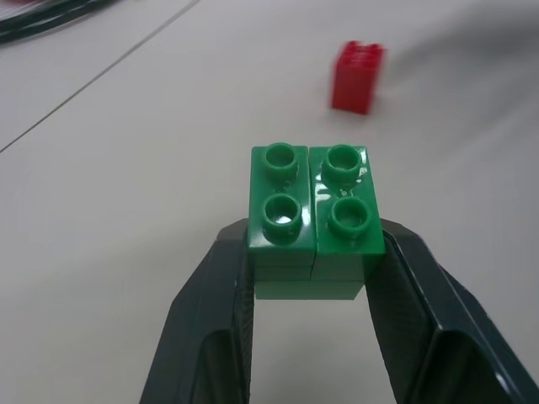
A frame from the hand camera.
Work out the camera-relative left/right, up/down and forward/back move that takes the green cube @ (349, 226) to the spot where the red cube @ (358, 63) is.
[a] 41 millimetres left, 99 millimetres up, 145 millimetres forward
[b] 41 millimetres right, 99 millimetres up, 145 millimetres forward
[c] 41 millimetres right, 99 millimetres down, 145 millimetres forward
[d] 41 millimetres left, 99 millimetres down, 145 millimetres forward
[b]
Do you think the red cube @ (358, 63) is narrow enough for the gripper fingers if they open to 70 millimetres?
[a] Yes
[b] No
[a]
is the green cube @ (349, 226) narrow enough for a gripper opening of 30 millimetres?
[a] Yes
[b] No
[a]
